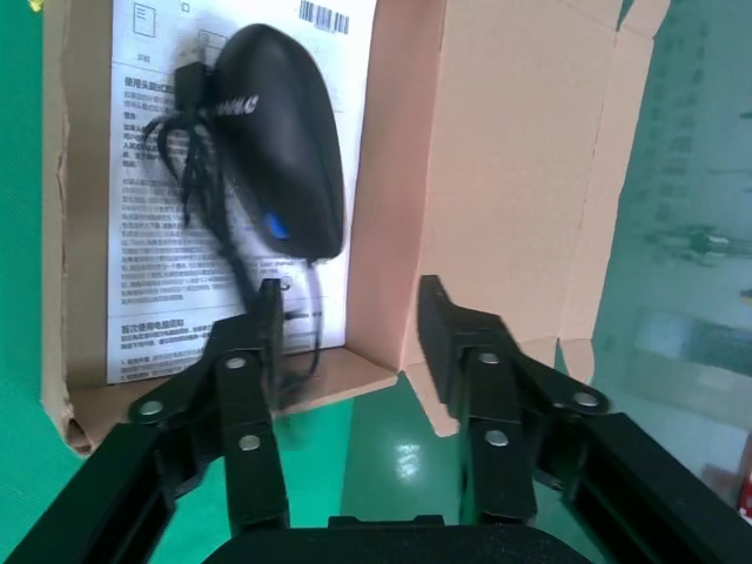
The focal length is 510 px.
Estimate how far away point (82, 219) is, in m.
0.219
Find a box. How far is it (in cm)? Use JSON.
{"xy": [507, 76], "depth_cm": 30.0}
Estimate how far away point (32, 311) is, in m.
0.219
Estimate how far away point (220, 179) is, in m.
0.255
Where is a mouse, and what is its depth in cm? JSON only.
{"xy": [275, 118], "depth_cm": 21.6}
